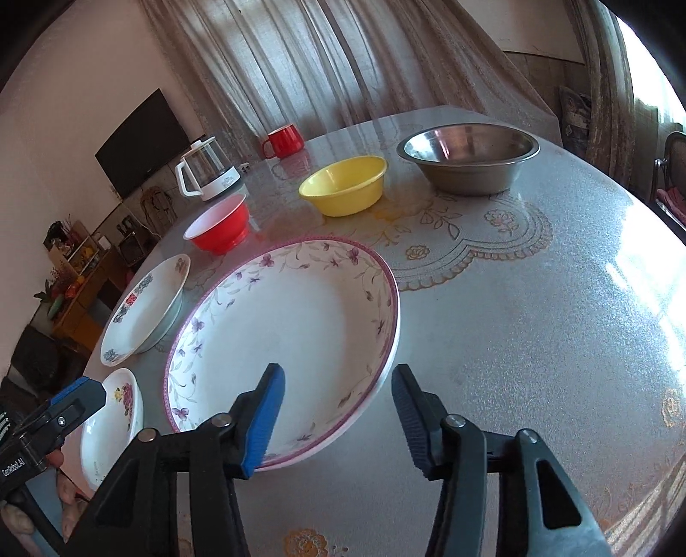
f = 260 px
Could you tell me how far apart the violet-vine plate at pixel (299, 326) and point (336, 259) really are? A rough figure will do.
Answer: Roughly 3 inches
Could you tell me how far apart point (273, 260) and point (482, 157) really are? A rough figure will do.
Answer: Roughly 11 inches
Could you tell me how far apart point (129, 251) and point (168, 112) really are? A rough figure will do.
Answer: Roughly 58 inches
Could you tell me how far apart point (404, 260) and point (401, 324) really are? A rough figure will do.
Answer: Roughly 3 inches
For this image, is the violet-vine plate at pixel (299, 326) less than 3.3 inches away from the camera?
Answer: No
